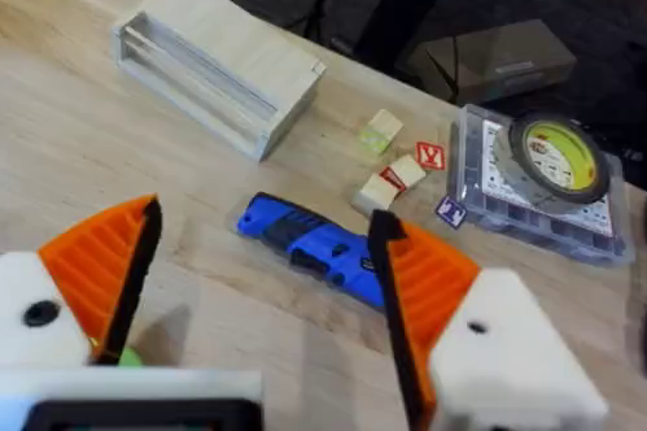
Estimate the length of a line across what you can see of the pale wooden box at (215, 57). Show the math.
Real size ≈ 12.0 cm
Edges: (180, 108), (247, 12)
Apparent size = √((247 − 180)² + (108 − 12)²) = 117 px
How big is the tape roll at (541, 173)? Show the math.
Real size ≈ 10.3 cm
Edges: (525, 115), (575, 206)
Apparent size = √((575 − 525)² + (206 − 115)²) = 104 px
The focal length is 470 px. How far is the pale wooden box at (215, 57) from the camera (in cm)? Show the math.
Depth = focal length × real size ÷ apparent size = 470 × 12.0 ÷ 117 = 48.2 cm
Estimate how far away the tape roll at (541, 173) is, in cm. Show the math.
Depth = focal length × real size ÷ apparent size = 470 × 10.3 ÷ 104 = 46.5 cm
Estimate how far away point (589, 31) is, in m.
2.213
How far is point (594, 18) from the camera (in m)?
2.268
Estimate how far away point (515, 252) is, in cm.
49.1
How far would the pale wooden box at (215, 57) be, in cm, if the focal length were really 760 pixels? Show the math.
Depth = focal length × real size ÷ apparent size = 760 × 12.0 ÷ 117 = 77.9 cm
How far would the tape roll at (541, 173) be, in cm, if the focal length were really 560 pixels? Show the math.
Depth = focal length × real size ÷ apparent size = 560 × 10.3 ÷ 104 = 55.5 cm
